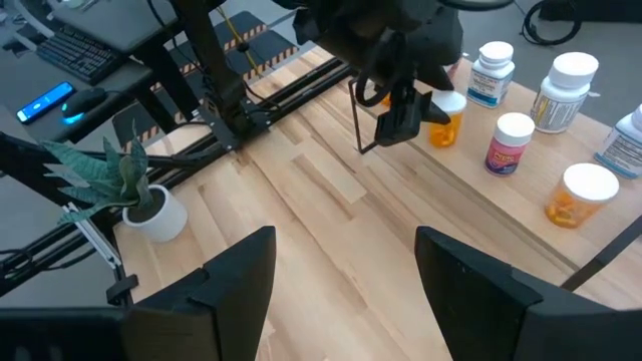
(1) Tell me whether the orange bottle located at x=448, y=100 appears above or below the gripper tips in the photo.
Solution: In the photo, the orange bottle located at x=448, y=100 is above the gripper tips.
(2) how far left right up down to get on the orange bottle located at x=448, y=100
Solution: It needs 161 millimetres to the right and 7 millimetres up.
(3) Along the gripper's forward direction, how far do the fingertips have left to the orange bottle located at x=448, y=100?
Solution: About 341 millimetres, forward only.
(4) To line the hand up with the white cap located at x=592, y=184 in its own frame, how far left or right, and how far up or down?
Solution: The alignment correction needed for the white cap located at x=592, y=184 in gripper coordinates is 262 millimetres to the right and 58 millimetres down.
